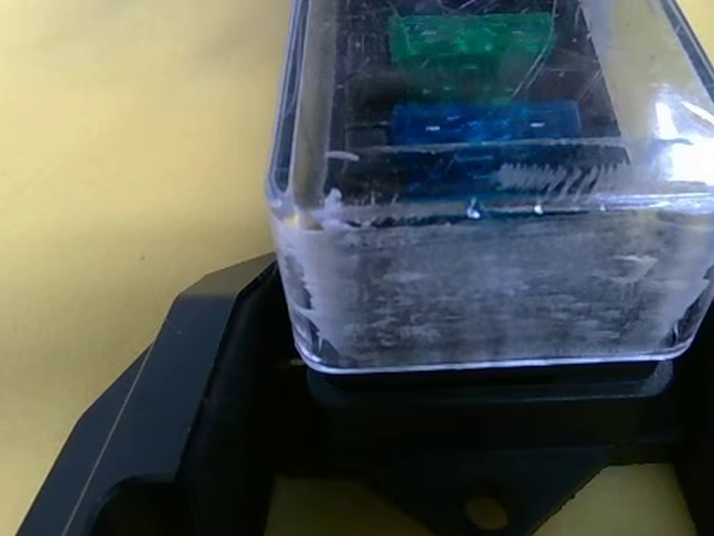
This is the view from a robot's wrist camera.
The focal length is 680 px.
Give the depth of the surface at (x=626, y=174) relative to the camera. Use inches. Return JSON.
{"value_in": 2.3}

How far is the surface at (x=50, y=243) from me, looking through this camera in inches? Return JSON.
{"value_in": 4.2}

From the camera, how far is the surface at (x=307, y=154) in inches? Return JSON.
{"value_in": 2.4}

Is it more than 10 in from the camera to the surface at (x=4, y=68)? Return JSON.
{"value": false}

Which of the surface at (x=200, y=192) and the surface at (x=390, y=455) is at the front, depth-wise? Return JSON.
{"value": "surface at (x=390, y=455)"}

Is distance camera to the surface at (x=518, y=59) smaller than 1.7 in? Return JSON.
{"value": false}

